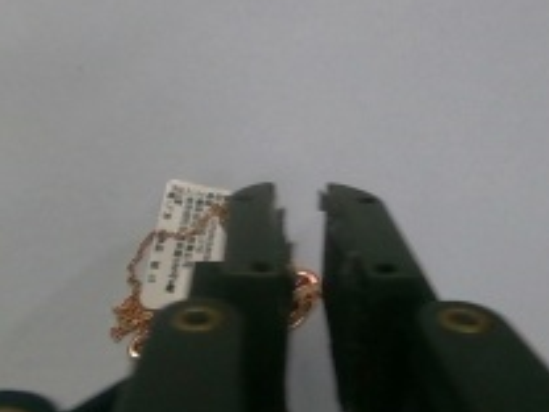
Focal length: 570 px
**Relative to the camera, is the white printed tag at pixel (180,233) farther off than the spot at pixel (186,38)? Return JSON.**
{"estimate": false}

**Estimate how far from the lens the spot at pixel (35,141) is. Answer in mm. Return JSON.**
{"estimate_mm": 129}

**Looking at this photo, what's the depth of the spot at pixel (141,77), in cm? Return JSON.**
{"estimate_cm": 14.0}

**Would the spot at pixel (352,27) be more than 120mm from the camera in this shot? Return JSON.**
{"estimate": true}

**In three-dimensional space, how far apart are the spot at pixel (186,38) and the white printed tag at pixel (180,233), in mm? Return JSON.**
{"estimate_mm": 53}

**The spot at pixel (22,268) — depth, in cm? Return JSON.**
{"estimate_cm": 11.7}

